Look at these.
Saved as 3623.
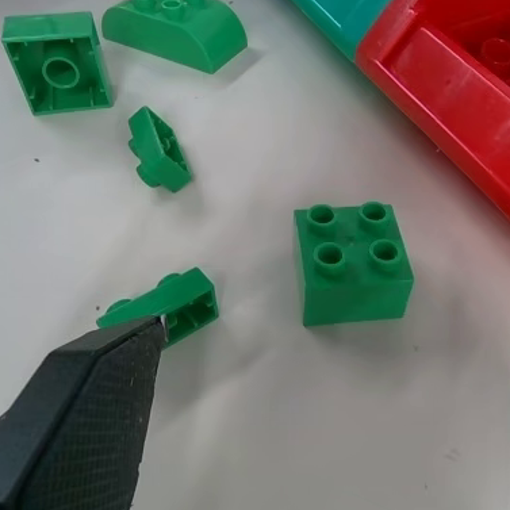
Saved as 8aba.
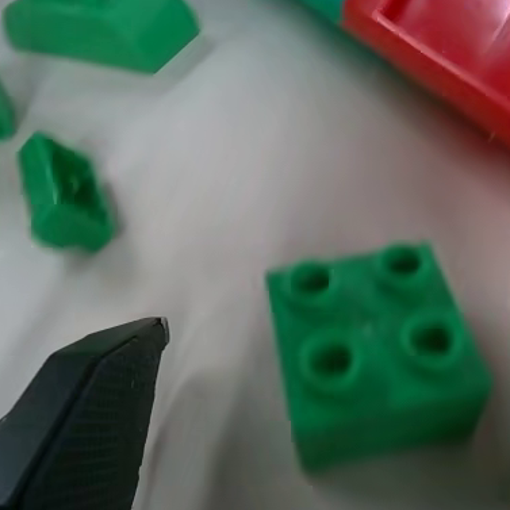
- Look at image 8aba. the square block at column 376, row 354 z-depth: 85 mm
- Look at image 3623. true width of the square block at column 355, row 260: 30 mm
